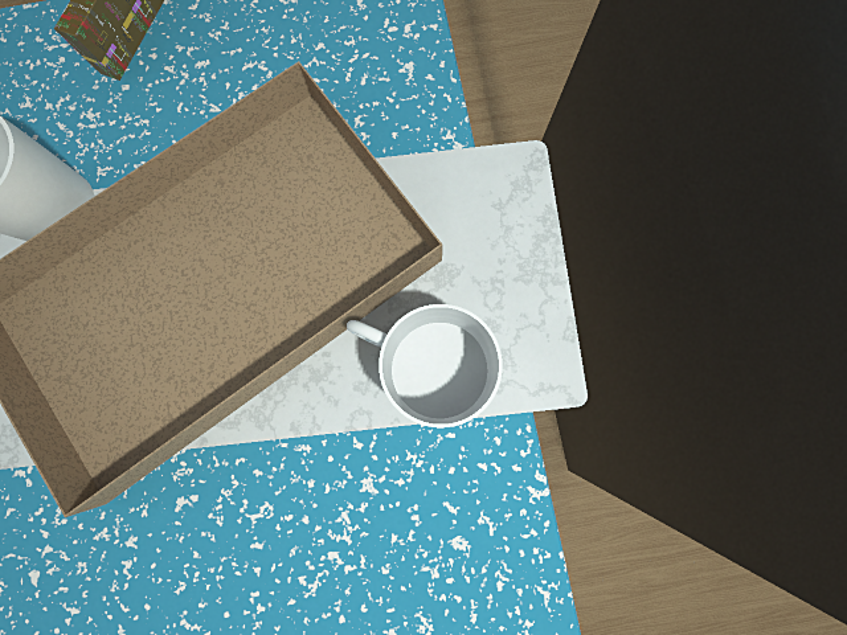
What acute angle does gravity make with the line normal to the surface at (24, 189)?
86 deg
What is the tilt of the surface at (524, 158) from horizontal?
0 deg
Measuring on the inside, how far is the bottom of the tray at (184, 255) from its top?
4.5 centimetres
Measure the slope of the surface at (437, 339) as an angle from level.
0 deg
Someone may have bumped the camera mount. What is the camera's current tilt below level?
80 deg
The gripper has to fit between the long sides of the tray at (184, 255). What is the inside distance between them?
21.5 centimetres
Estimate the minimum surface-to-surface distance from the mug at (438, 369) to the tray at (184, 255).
0.5 centimetres
